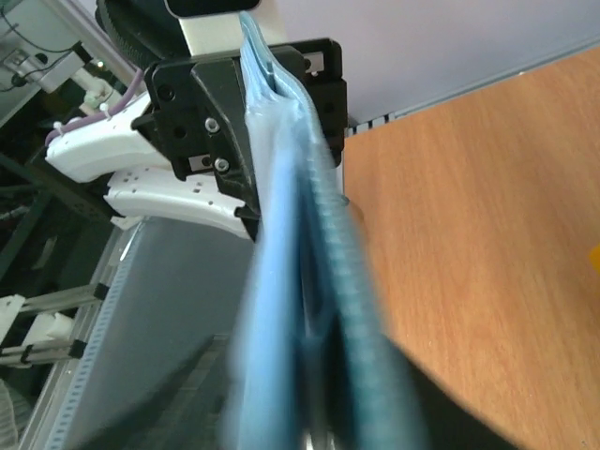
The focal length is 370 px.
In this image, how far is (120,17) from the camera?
22.8cm

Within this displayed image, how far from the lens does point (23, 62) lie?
691 millimetres

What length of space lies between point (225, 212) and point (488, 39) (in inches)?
19.19

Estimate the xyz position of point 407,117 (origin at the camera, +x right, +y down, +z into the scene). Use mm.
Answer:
(177, -168, 591)

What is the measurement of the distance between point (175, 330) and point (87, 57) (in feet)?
1.819

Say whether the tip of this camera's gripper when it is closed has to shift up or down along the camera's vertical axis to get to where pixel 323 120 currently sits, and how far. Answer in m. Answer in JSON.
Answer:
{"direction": "up", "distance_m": 0.091}

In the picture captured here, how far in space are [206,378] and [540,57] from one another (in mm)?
698

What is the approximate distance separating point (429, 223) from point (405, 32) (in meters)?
0.313

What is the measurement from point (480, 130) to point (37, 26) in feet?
2.583

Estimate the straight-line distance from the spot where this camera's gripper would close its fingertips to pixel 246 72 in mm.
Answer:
110

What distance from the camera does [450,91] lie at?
630 mm

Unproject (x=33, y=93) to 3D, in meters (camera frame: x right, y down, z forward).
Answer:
(-0.541, -0.264, 0.746)

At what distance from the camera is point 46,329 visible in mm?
745

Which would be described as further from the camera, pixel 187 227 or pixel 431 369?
pixel 187 227

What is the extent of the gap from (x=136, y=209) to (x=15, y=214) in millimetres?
3439

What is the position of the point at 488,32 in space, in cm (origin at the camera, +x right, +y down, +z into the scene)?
(29.2, -28.9, 55.5)

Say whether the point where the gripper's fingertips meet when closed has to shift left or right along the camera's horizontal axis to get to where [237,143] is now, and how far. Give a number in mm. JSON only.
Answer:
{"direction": "left", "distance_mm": 23}

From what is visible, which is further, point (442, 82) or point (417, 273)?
point (442, 82)

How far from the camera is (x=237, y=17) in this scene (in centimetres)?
17.3

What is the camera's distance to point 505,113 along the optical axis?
496 mm

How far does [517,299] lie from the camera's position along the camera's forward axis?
363 mm

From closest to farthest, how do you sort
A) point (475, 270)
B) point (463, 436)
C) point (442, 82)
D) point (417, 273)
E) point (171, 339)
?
point (463, 436)
point (475, 270)
point (417, 273)
point (171, 339)
point (442, 82)

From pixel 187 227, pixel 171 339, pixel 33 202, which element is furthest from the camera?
pixel 33 202

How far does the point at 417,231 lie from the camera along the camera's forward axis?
0.465 m

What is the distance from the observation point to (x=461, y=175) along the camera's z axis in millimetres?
476

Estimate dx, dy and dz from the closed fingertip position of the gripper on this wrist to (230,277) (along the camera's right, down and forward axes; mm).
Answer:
(-107, 54, 488)

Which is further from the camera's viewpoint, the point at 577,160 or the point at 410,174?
the point at 410,174
